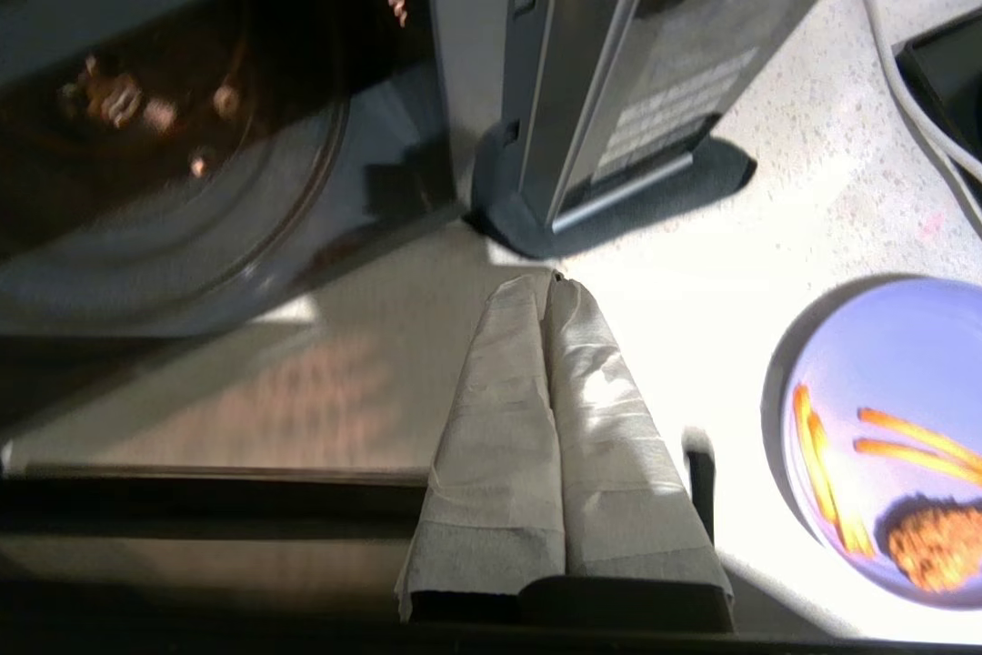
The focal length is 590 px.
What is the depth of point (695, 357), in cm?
35.3
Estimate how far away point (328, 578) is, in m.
0.344
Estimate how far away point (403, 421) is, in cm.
35.0
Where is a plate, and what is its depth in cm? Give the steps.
Location: (924, 364)
Endpoints: (911, 279), (911, 599)
Apparent size = 599 - 279 = 320 px
True size ≈ 18.8 cm
Distance = focal length × true size / apparent size = 590 × 18.8 / 320 = 34.7 cm
